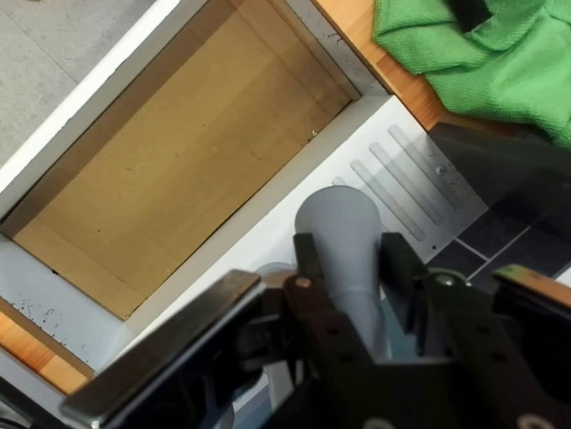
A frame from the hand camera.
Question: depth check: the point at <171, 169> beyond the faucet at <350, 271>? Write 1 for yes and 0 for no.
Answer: 1

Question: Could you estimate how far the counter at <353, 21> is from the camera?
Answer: 11.5 in

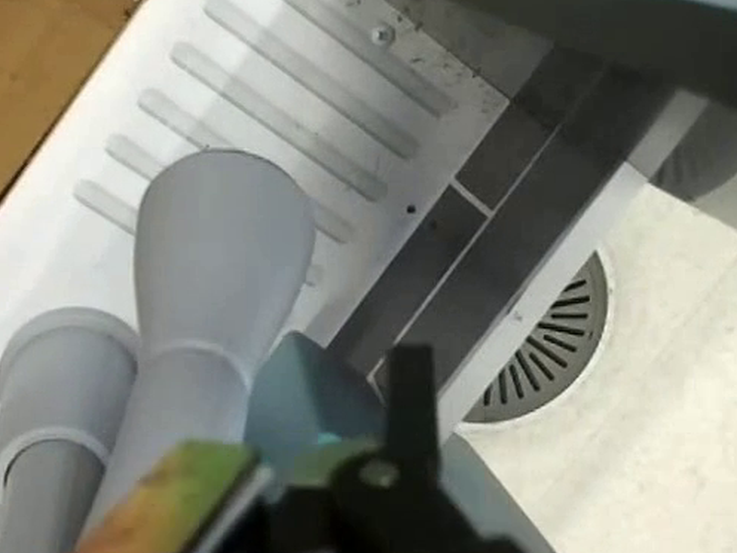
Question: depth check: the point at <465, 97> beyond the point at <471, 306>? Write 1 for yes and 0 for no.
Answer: 1

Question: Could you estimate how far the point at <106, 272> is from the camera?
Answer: 14.1 in

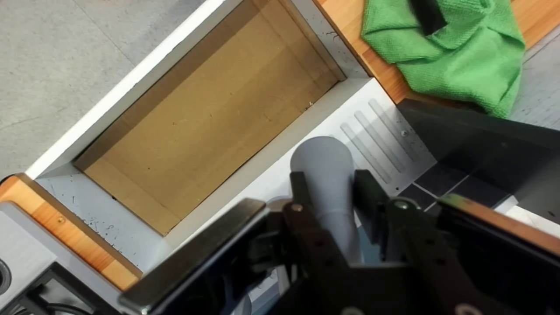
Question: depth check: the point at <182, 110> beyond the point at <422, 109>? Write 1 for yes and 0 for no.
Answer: 1

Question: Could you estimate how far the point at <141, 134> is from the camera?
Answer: 15.1 in

